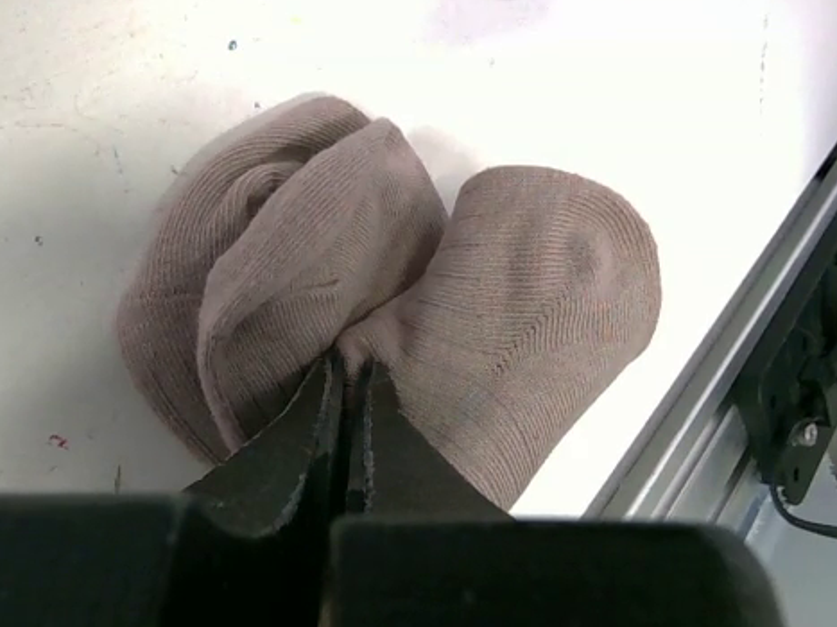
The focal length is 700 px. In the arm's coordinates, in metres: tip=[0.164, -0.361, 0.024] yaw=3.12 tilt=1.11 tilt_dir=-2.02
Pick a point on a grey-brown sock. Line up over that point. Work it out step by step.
Grey-brown sock: at (536, 300)
Spot straight below the gripper: (317, 371)
Gap right in the picture ≈ 0.024 m
Gap up in the picture ≈ 0.016 m
Picture right, in the arm's axes = (cos(yaw), sin(yaw)) = (cos(3.12), sin(3.12)) = (-1.000, 0.022)
Picture up, in the arm's axes = (-sin(yaw), cos(yaw)) = (-0.022, -1.000)
Move = gap right * picture right + gap up * picture up = 0.024 * (-1.000, 0.022) + 0.016 * (-0.022, -1.000) = (-0.024, -0.015) m
Goal = tip + move = (0.164, -0.361) + (-0.024, -0.015) = (0.140, -0.376) m
Distance to move = sqrt((-0.024)^2 + (-0.015)^2) = 0.028 m
Lined up to begin with (within 0.02 m)? 0.028 >= 0.02, so no
